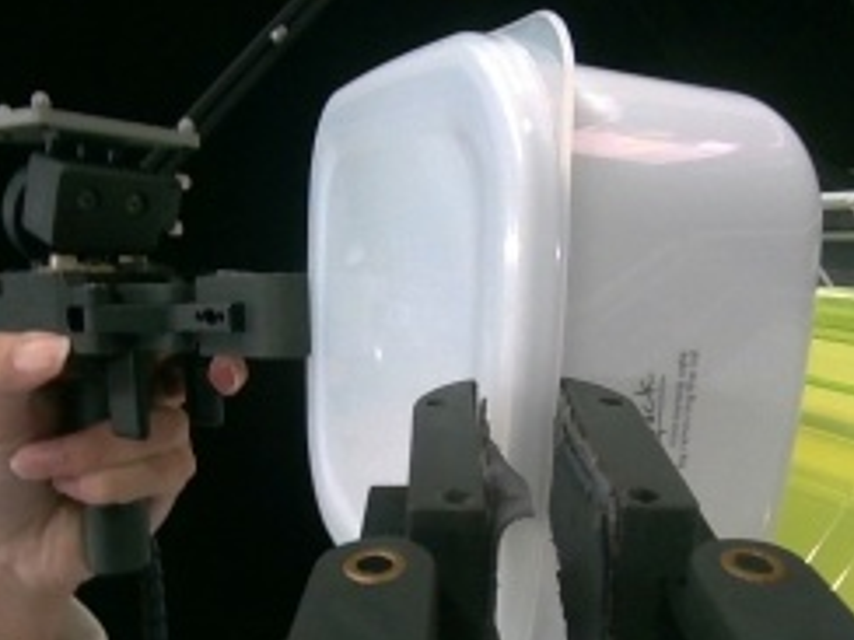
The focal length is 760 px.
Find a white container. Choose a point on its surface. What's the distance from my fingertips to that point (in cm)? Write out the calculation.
Where the fingertips would meet: at (513, 445), depth ≈ 11.2 cm
White container: at (565, 211), depth ≈ 10.3 cm
Forward = object depth − fingertip depth = 10.3 − 11.2 = -0.9 cm
Right of the fingertips ≈ 0.6 cm
Down from the fingertips ≈ -3.2 cm
Total distance = √(forward² + right² + down²) = √((-0.9)² + 0.6² + (-3.2)²) = 3.4 cm
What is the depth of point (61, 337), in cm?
23.4
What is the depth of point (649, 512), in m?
0.08
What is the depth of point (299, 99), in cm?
111.4
